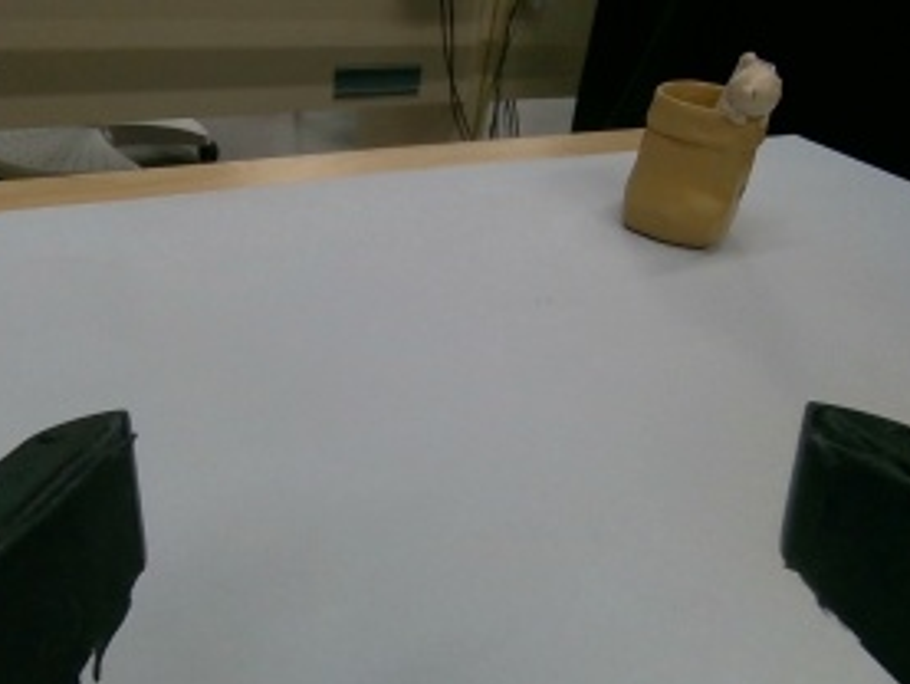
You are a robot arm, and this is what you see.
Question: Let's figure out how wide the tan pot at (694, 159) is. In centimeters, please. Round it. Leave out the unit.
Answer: 6

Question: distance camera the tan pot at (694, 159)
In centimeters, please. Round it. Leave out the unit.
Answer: 40

